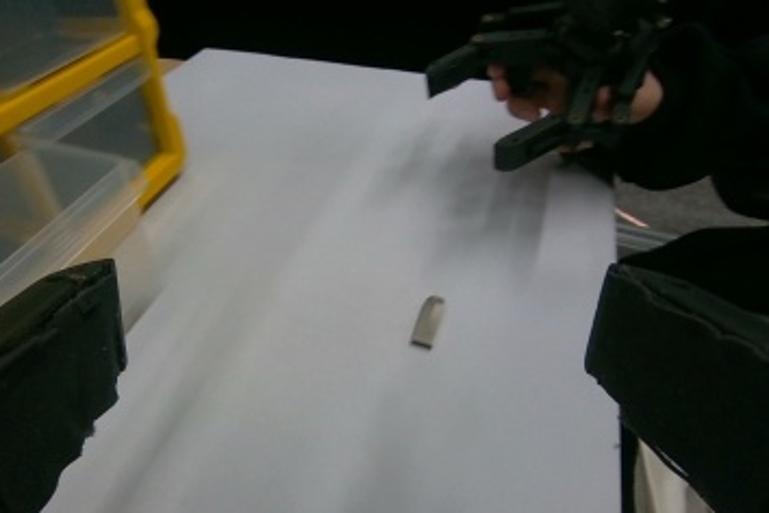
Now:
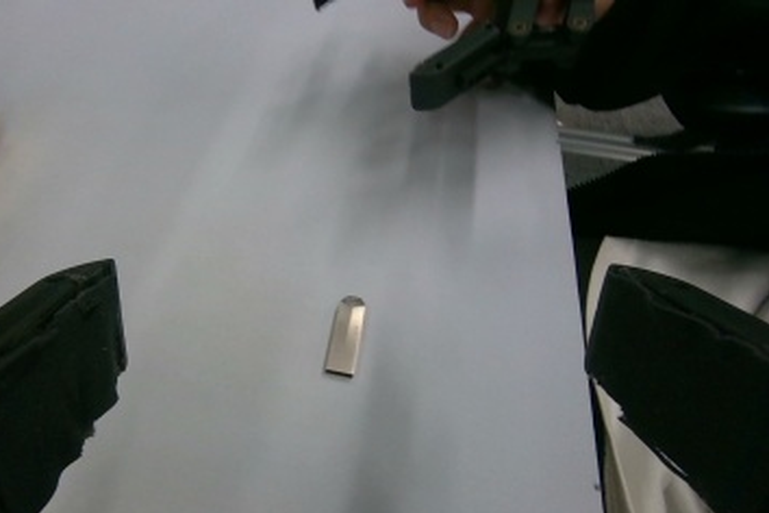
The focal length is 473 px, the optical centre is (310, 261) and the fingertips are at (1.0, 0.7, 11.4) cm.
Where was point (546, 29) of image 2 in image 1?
[596, 121]
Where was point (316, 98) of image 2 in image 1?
[417, 165]
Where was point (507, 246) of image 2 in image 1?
[562, 279]
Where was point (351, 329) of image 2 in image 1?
[433, 317]
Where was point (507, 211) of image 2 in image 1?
[566, 255]
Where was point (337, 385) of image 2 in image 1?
[420, 353]
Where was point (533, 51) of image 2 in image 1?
[585, 135]
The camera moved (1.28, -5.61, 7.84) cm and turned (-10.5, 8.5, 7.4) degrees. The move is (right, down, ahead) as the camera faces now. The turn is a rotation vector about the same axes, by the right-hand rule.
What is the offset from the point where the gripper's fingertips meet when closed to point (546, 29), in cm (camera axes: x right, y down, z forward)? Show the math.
Same point in image 1: (596, 121)
Lens distortion: small
With the camera's turn undone = (596, 121) rotated by (10.5, -8.5, -7.4) degrees = (500, 2)
Parallax in x = 500 - 546 = -46 px
Pixels from centre = 500 - 310 = 190 px
Depth = (focal length × move right - pixels from centre × move ahead) / parallax = (473 × 1.28 - 190 × 7.84) / (-46) = (605.44 - 1489.6) / (-46) = -884.16 / (-46) = 19.2 cm
Right of the camera = (x - centre x) × depth / focal length = (546 - 310) × 19.2 / 473 = 9.6 cm
Down from the camera = (y - centre y) × depth / focal length = (29 - 261) × 19.2 / 473 = -9.4 cm
Offset = (right, down, depth) - fingertips = (9.6, -9.4, 19.2) - (1.0, 0.7, 11.4) = (8.6, -10.1, 7.8) cm
Would the fingertips close on that exact spot? no
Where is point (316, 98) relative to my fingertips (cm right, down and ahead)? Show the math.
Same point in image 1: (417, 165)
Lens distortion: small
With the camera's turn undone = (417, 165) rotated by (10.5, -8.5, -7.4) degrees = (330, 64)
Parallax in y = 64 - 98 = -34 px
Pixels from centre = 64 - 261 = -197 px
Depth = (focal length × move down - pixels from centre × move ahead) / parallax = (473 × (-5.61) - (-197) × 7.84) / (-34) = (-2653.53 - (-1544.48)) / (-34) = -1109.05 / (-34) = 32.6 cm
Right of the camera = (x - centre x) × depth / focal length = (316 - 310) × 32.6 / 473 = 0.4 cm
Down from the camera = (y - centre y) × depth / focal length = (98 - 261) × 32.6 / 473 = -11.2 cm
Offset = (right, down, depth) - fingertips = (0.4, -11.2, 32.6) - (1.0, 0.7, 11.4) = (-0.6, -11.9, 21.2) cm
Would the fingertips close on that exact spot? no
